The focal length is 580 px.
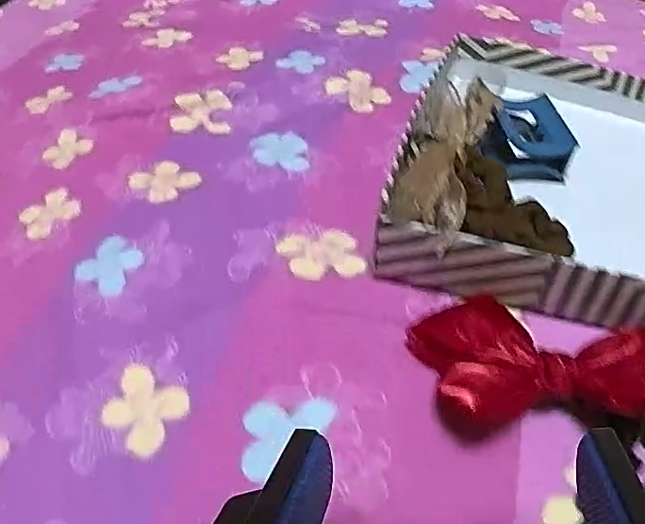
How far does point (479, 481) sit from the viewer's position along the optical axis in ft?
0.660

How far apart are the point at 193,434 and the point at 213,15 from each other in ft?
1.406

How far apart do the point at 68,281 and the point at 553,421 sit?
24.1cm

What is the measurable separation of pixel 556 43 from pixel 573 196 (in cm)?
25.0

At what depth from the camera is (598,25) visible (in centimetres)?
53.8

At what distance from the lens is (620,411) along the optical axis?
196 mm

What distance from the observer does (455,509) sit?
19.4cm

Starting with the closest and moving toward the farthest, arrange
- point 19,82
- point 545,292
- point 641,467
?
1. point 641,467
2. point 545,292
3. point 19,82

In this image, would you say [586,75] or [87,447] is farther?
[586,75]

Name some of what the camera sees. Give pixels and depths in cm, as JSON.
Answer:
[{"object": "floral bed cover", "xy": [77, 224], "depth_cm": 31.2}]

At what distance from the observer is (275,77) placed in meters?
0.422

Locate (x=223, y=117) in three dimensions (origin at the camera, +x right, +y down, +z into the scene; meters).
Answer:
(-0.070, -0.096, 0.382)

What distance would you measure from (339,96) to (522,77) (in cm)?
13.8

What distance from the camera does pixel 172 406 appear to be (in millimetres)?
230

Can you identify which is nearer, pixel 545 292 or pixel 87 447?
pixel 87 447

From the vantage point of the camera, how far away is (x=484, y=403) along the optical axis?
0.199m

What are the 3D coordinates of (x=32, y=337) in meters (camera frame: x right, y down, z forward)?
(-0.143, 0.033, 0.255)

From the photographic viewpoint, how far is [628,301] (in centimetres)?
23.1
